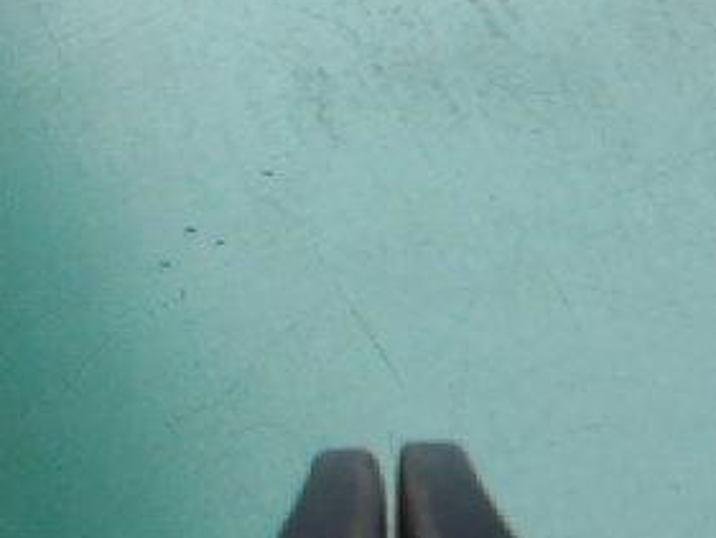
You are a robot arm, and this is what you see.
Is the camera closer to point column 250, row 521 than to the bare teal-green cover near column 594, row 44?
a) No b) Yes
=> b)
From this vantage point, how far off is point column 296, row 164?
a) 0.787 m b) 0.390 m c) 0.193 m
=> b)
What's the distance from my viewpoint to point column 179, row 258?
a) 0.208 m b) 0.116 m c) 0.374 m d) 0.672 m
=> c)
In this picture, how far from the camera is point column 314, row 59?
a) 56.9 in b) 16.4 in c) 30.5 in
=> b)
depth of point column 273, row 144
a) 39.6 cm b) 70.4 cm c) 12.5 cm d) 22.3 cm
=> a)
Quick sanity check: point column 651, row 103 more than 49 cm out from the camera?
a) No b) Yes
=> a)
